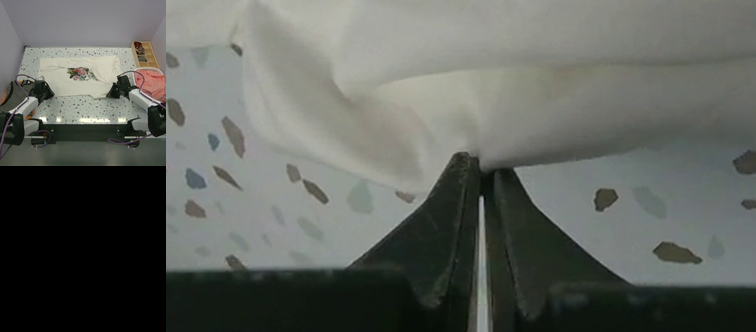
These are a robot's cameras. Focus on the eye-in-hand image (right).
fingertips—the cream hem @ (476, 69) distance in centimeters?
=> 2.5 centimeters
